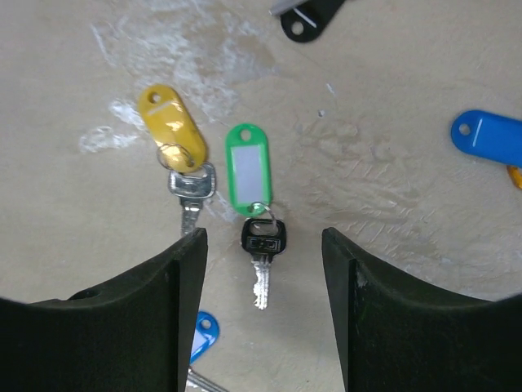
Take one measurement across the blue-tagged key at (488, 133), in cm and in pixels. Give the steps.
Physical size ≈ 2.1 cm
Endpoints: (483, 157), (494, 114)
Apparent size = sqrt((494 - 483)^2 + (157 - 114)^2) = 44 px
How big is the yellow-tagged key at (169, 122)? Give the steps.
Physical size ≈ 4.9 cm
Endpoints: (152, 86), (193, 171)
Apparent size = sqrt((193 - 152)^2 + (171 - 86)^2) = 94 px
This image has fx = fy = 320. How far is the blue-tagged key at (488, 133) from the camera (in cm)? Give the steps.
Depth = focal length * physical size / apparent size = 320 * 2.1 / 44 = 15.3 cm
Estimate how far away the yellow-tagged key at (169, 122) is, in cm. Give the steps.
Depth = focal length * physical size / apparent size = 320 * 4.9 / 94 = 16.7 cm
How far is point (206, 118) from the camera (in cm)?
16.9
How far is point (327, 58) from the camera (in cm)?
16.0
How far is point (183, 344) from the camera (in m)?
0.104
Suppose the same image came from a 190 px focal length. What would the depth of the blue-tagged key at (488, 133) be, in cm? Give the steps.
Depth = focal length * physical size / apparent size = 190 * 2.1 / 44 = 9.1 cm
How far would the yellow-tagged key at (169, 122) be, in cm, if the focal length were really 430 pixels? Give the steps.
Depth = focal length * physical size / apparent size = 430 * 4.9 / 94 = 22.4 cm
